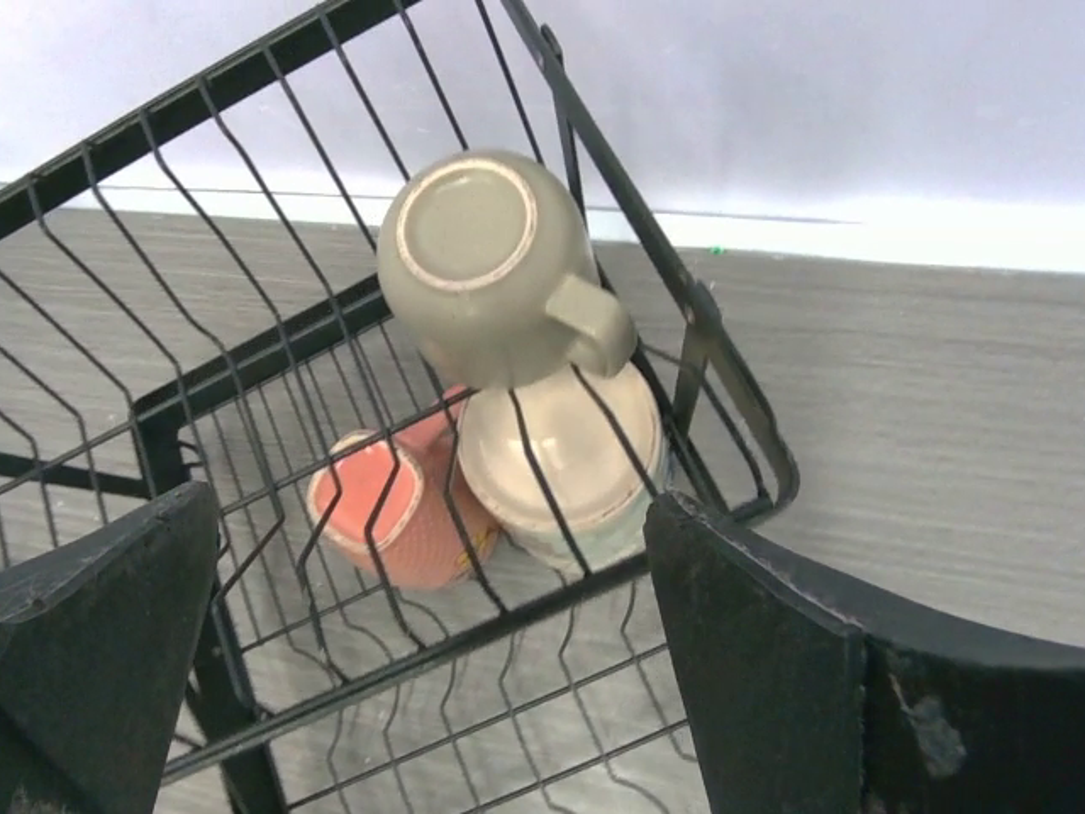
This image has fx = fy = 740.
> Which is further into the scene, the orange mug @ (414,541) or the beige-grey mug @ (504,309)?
the orange mug
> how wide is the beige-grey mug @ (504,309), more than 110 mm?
nope
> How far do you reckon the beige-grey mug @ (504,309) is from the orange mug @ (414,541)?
about 152 mm
